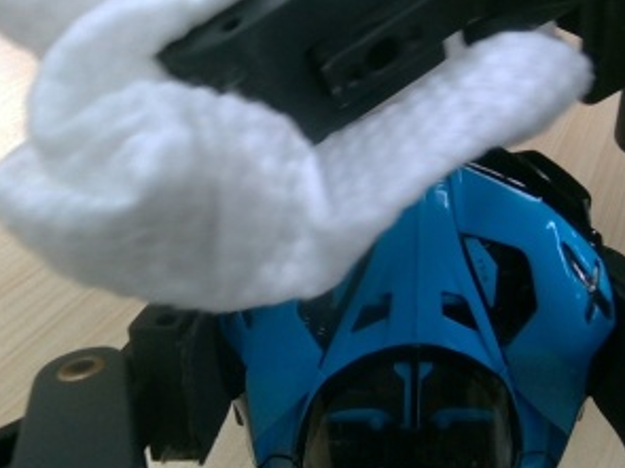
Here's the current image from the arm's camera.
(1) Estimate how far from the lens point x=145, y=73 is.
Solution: 0.064 m.
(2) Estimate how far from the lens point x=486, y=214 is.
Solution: 0.064 m.
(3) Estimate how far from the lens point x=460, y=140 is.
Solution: 0.062 m.
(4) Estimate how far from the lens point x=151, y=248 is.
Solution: 0.063 m.
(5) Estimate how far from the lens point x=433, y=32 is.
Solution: 0.066 m.
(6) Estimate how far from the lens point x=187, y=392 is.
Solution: 0.071 m.
